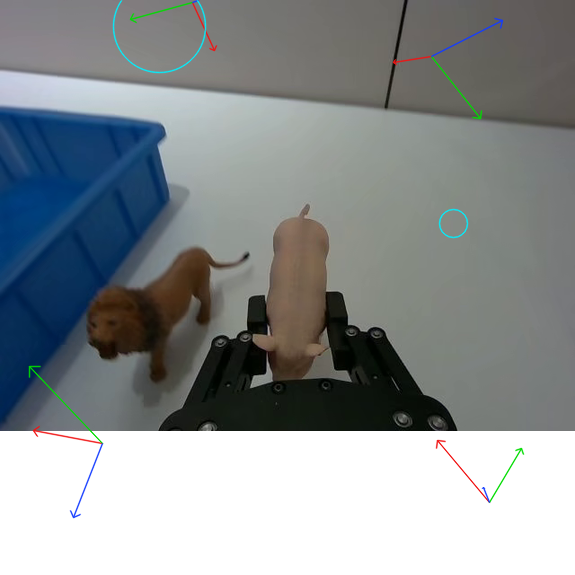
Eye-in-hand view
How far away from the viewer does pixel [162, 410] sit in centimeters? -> 19.3 cm
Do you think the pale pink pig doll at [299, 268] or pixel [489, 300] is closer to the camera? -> The pale pink pig doll at [299, 268]
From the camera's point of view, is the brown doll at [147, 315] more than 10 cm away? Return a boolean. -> True
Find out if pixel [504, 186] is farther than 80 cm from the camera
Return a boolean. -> False
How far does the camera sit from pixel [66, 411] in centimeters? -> 19.3 cm
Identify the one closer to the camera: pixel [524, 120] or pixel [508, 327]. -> Pixel [508, 327]
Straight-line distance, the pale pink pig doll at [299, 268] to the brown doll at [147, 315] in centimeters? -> 7.7 cm
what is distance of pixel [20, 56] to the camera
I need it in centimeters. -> 55.6 cm
